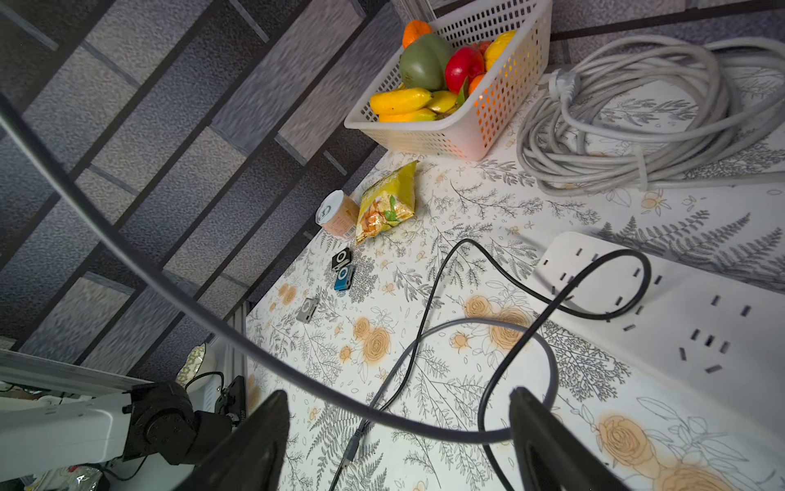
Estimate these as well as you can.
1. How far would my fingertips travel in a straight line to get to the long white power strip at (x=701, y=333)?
0.208 m
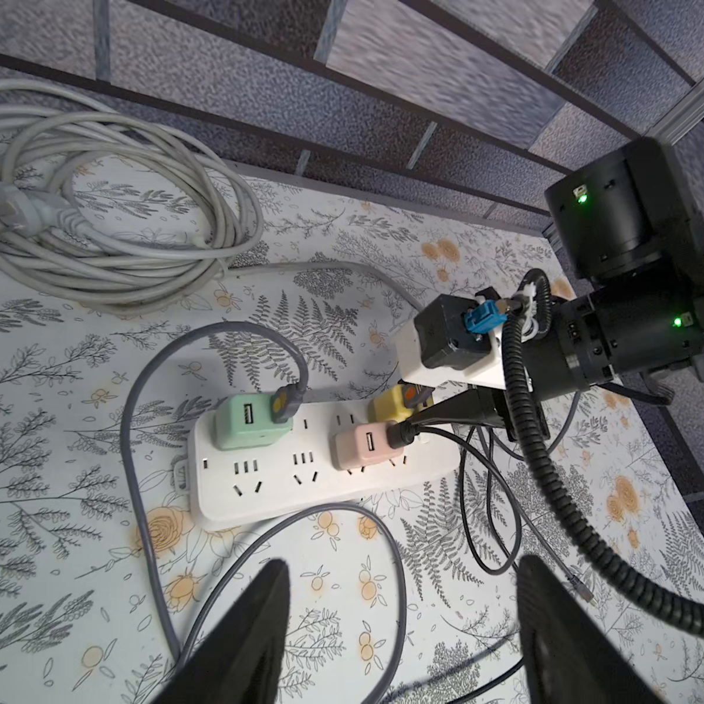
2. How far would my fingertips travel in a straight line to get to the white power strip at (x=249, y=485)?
0.209 m
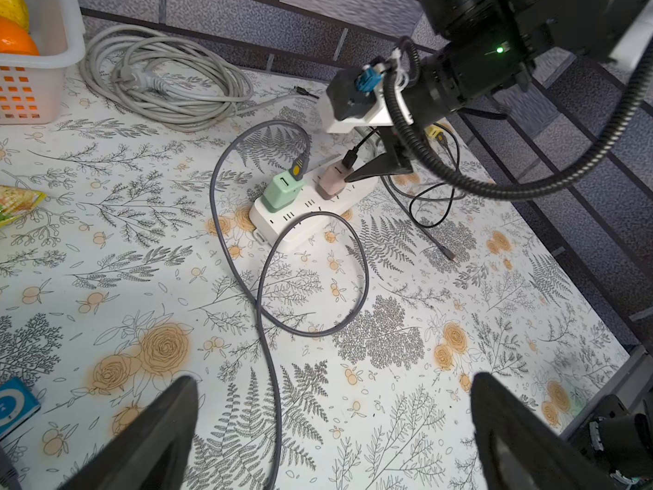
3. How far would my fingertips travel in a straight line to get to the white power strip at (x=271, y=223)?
0.305 m
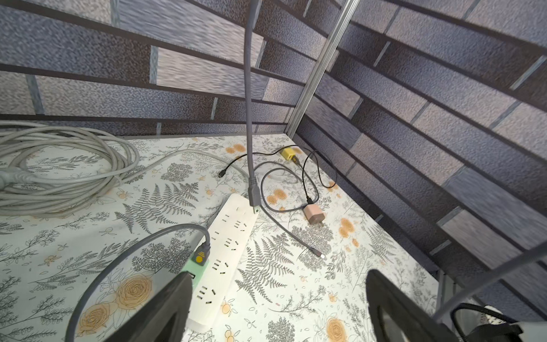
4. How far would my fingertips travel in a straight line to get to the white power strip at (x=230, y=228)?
0.284 m
